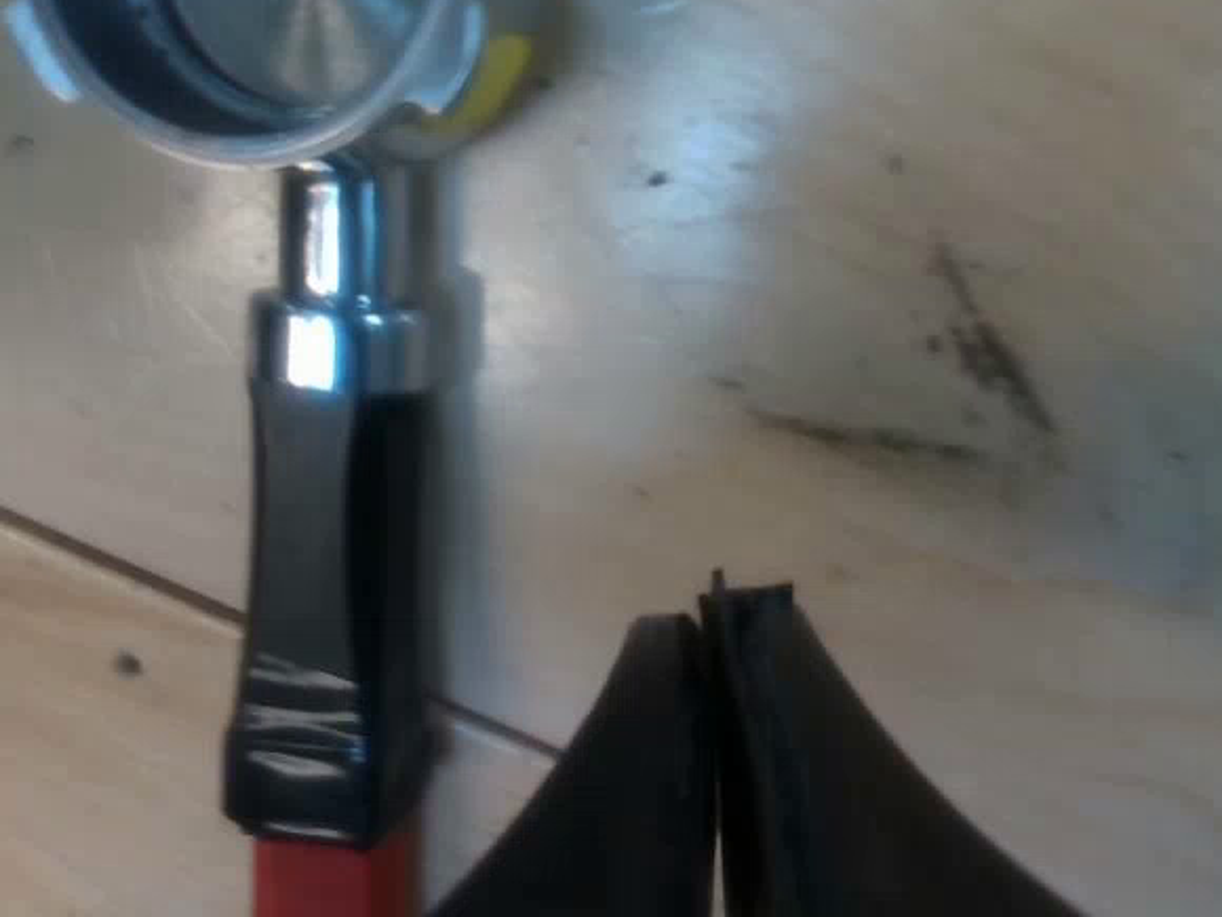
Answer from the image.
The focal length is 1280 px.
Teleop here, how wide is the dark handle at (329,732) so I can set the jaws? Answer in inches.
1.0 inches
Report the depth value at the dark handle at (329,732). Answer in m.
0.193 meters
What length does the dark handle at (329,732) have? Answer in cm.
6.8 centimeters
